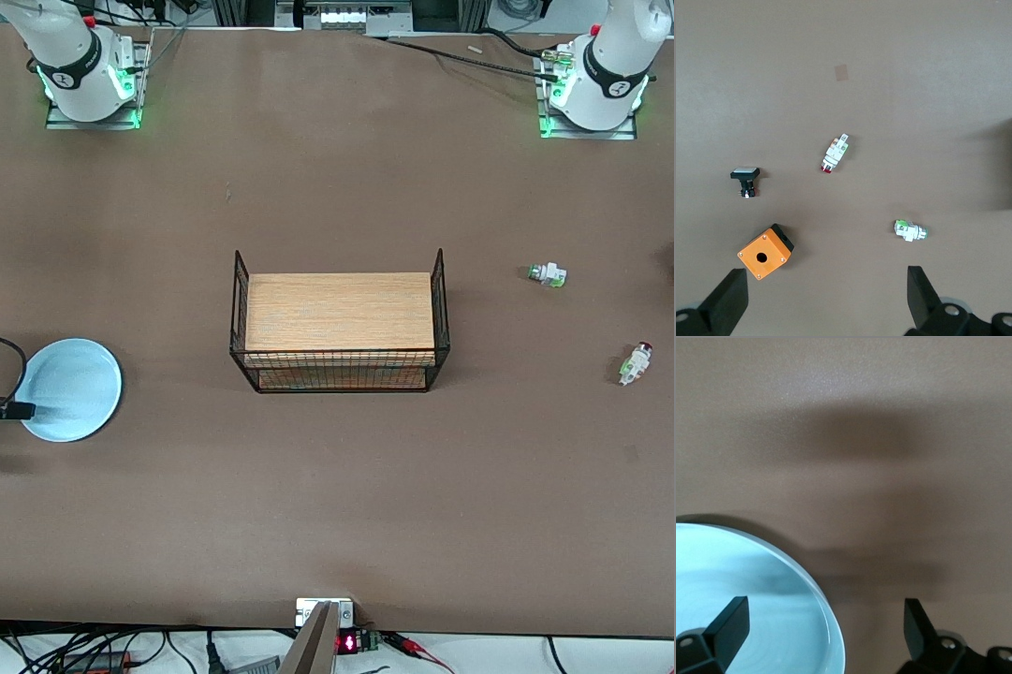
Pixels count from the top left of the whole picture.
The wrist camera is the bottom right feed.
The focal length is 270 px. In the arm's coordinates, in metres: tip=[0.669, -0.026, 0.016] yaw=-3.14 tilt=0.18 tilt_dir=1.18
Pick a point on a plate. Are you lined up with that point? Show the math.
Plate: pixel (712, 604)
Spot straight below the gripper: (833, 587)
Offset right in the image ≈ -0.085 m
Offset up in the image ≈ -0.016 m
Image right, in the arm's axes = (cos(yaw), sin(yaw)) = (cos(-3.14), sin(-3.14)) = (-1.000, -0.002)
Image up, in the arm's axes = (-sin(yaw), cos(yaw)) = (0.002, -1.000)
Move = offset right × image right + offset up × image up = -0.085 × (-1.000, -0.002) + (-0.016) × (0.002, -1.000) = (0.085, 0.016) m
New position = tip + move = (0.669, -0.026) + (0.085, 0.016) = (0.754, -0.010) m
Length of the move = √(0.085² + 0.016²) = 0.086 m
Lined up (within 0.02 m)? 0.086 ≥ 0.02, so no
